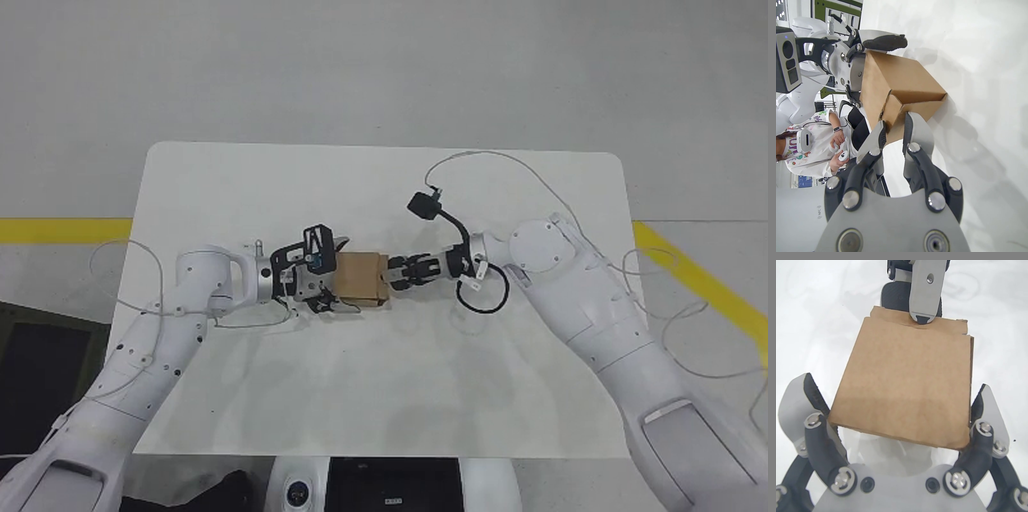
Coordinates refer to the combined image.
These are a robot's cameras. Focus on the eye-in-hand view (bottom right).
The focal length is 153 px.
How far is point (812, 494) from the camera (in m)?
0.14
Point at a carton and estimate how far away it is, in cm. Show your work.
Location: (904, 385)
Endpoints: (846, 367), (971, 387)
Size in pixels = √((971 - 846)² + (387 - 367)²) = 127 px
Real size ≈ 8.5 cm
Distance from the camera = focal length × real size / size in pixels = 153 × 8.5 / 127 = 10.2 cm
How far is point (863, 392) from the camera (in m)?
0.10
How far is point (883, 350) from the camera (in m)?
0.11
